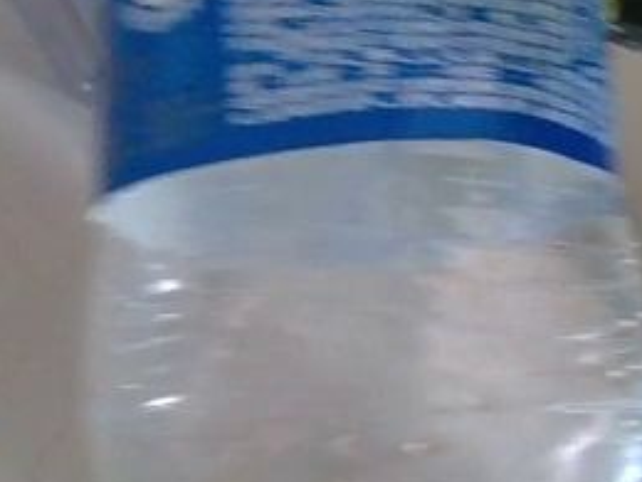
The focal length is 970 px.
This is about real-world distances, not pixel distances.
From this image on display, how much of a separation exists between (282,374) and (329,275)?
1.1 centimetres

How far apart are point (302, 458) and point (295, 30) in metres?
0.043

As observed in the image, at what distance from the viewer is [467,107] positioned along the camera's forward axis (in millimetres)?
96

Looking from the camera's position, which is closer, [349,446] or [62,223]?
[349,446]

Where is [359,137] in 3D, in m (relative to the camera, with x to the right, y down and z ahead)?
(0.003, -0.009, 0.094)

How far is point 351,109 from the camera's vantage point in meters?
0.094

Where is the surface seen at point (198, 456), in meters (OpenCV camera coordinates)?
(-0.013, 0.022, 0.099)

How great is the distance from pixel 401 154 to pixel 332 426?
0.029m

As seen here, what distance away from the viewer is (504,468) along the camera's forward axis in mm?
103

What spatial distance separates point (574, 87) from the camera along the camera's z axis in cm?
10.2

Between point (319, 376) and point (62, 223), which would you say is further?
point (62, 223)

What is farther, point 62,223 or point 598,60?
point 62,223

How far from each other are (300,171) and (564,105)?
0.027 meters

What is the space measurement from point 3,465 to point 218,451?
21.2 centimetres

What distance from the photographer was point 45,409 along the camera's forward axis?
308 millimetres

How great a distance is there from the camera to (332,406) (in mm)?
101

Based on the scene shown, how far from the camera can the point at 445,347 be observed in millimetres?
102

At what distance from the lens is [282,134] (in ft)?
0.305

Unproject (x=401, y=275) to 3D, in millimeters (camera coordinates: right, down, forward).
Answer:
(8, 4, 101)

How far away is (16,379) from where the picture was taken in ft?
1.004

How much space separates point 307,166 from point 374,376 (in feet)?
0.075
